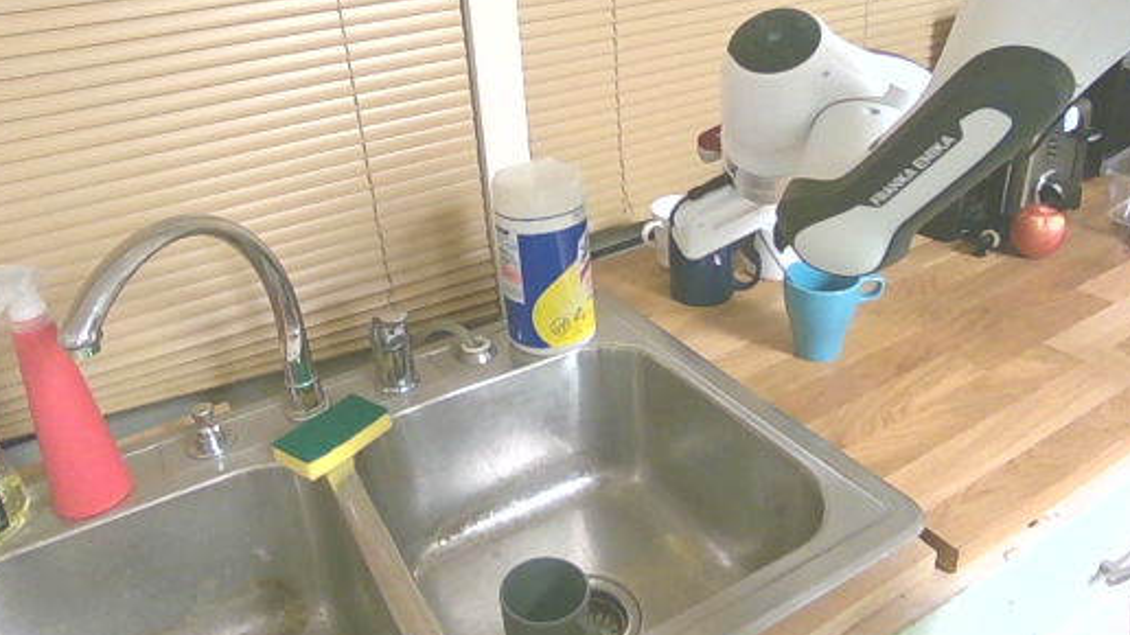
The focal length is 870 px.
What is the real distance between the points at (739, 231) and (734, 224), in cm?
1.7
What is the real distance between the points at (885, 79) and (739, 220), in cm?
21.7
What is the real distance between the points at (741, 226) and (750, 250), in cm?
7.5
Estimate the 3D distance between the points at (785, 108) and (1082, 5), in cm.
23.5
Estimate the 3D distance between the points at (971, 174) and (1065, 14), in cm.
11.3
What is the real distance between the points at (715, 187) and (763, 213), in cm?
7.6
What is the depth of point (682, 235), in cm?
82.8
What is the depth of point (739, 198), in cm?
80.2
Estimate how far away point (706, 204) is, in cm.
80.3
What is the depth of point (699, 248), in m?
0.843
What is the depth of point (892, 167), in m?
0.565
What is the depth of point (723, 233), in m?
0.839
